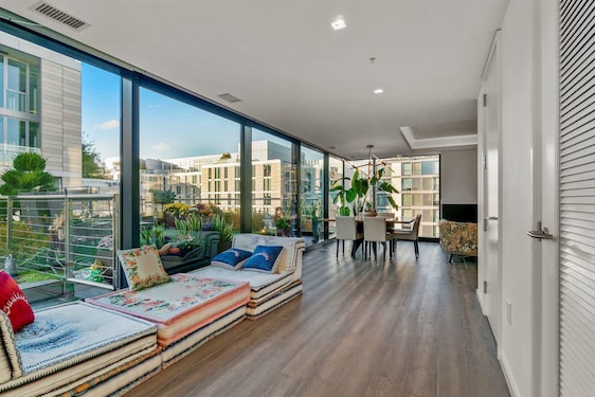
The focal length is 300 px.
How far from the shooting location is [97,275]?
2995 mm

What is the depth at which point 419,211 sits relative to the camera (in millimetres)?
8436

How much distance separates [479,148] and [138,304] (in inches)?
148

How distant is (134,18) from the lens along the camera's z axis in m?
2.18

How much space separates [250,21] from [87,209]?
2263 millimetres

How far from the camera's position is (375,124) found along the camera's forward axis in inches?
200

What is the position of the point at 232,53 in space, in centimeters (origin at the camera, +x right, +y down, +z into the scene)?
(-57, -128, 268)

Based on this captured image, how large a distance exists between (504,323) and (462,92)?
2700mm

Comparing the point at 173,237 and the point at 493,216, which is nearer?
the point at 493,216

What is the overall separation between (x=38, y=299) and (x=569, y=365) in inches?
140

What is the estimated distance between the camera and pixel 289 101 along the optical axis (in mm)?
3959

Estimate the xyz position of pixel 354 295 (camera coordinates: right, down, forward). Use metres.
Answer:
(0.71, 1.21, 3.70)

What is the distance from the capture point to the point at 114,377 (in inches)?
71.2

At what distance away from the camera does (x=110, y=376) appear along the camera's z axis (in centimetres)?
179

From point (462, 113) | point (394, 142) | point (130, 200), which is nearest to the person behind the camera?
point (130, 200)

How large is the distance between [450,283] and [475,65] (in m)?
2.86

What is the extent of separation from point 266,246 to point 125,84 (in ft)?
7.67

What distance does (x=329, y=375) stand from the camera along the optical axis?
2032 mm

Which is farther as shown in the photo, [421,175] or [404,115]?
[421,175]

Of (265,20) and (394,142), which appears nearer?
(265,20)

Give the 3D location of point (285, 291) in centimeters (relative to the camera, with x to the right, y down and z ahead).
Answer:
(-14, 109, 349)

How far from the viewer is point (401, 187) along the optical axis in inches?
344

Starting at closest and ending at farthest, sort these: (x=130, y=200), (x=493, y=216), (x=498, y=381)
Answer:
(x=498, y=381) < (x=493, y=216) < (x=130, y=200)
